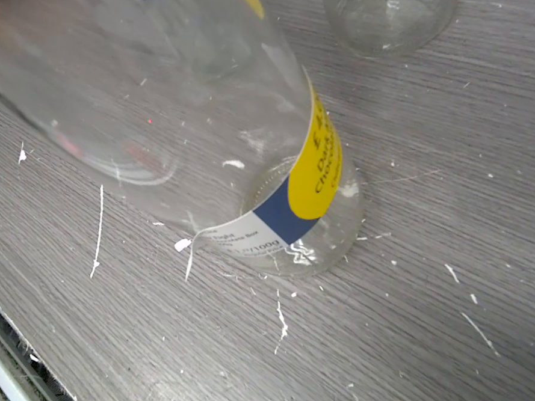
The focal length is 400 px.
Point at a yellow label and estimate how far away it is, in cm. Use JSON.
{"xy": [316, 172], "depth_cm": 13.3}
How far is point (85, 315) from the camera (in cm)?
27.3
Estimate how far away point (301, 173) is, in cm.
12.6
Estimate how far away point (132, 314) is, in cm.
25.7
